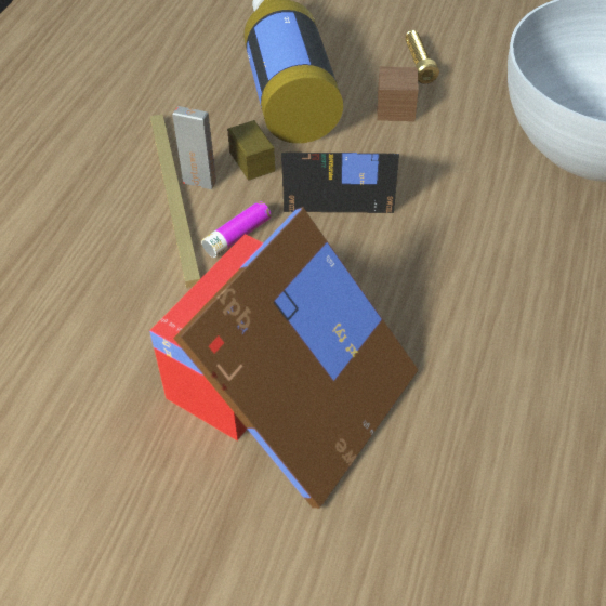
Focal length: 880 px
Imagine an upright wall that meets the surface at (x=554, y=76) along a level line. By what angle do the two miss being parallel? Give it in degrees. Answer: 34
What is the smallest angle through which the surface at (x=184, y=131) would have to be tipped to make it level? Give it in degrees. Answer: 90
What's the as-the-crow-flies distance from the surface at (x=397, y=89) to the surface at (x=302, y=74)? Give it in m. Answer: 0.078
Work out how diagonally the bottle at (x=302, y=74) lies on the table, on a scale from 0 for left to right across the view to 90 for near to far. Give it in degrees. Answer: 79
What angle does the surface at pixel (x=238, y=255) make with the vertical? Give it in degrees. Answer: 90
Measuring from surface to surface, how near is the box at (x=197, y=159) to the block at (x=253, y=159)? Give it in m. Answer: 0.020
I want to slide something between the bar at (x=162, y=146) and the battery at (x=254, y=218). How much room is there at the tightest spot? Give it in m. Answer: 0.006
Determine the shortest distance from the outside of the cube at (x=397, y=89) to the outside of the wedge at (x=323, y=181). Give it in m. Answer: 0.037
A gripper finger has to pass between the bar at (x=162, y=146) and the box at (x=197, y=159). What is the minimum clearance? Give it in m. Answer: 0.004
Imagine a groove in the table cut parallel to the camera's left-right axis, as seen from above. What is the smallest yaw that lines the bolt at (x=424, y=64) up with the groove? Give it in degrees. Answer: 81
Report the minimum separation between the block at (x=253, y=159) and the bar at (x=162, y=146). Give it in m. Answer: 0.042
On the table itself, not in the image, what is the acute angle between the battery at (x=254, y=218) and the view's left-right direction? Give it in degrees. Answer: 45
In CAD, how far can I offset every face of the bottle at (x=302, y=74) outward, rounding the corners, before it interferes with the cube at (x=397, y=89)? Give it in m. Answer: 0.030
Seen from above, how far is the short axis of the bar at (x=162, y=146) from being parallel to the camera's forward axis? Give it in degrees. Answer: 76
